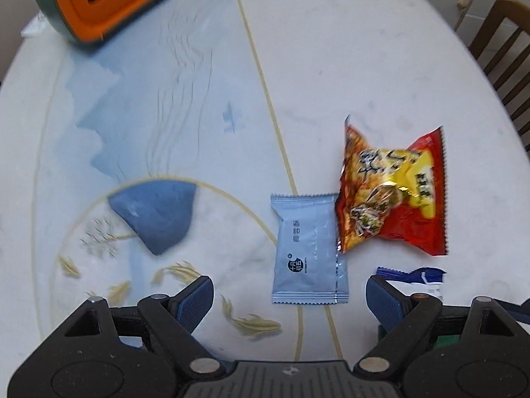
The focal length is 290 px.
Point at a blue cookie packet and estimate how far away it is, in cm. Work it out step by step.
Pixel: (309, 268)
Opposite edges: (308, 195), (310, 303)
Size in the image = √((310 − 308)² + (303 − 195)²) = 108 px
True size ≈ 8.5 cm
Distance from the camera = focal length × true size / size in the image = 290 × 8.5 / 108 = 22.8 cm
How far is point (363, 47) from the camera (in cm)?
30.9
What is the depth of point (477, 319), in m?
0.074
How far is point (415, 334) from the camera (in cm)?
7.3
